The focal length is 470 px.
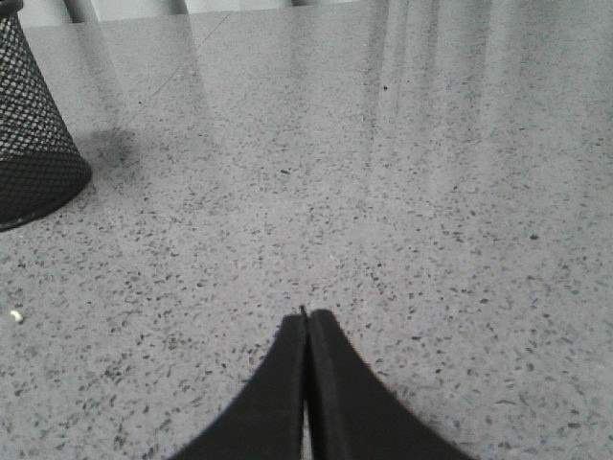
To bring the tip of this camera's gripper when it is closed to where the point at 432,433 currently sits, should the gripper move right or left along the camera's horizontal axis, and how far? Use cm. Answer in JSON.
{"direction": "right", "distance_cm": 1.6}

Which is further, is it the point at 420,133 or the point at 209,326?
the point at 420,133

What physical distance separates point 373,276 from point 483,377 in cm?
5.6

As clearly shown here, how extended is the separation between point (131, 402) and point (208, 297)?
48 millimetres

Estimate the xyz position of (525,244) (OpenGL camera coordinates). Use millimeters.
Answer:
(89, -10, -195)

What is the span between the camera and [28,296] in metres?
0.200

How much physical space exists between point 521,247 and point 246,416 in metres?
0.157

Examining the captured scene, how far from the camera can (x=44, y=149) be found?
0.824 feet

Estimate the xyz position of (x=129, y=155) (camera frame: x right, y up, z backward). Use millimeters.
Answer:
(-113, 40, -294)

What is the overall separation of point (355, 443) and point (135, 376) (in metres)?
0.121

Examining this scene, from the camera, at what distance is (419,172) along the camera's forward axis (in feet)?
0.807

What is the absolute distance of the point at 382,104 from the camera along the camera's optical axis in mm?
316

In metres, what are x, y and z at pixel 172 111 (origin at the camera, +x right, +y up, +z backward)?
(-0.100, 0.079, -0.343)

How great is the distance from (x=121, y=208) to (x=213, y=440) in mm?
204

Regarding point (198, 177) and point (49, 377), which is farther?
point (198, 177)

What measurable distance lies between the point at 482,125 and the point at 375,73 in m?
0.113

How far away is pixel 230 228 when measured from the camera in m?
0.223

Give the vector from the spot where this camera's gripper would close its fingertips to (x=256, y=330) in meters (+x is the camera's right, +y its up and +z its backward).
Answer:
(-0.021, -0.009, -0.056)

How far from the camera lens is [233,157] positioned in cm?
28.0

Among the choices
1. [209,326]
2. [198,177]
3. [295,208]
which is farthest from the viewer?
[198,177]

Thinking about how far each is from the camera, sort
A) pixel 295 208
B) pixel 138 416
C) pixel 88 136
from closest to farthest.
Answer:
pixel 138 416
pixel 295 208
pixel 88 136

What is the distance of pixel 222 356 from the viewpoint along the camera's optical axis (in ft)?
0.542

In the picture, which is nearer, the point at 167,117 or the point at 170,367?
the point at 170,367

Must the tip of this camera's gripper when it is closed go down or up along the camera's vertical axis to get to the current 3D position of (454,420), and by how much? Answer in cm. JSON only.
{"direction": "down", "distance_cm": 2.7}

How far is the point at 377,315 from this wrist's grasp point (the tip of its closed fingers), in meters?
0.061

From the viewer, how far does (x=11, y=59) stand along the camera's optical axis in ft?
0.711

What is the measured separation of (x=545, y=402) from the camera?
0.141 metres
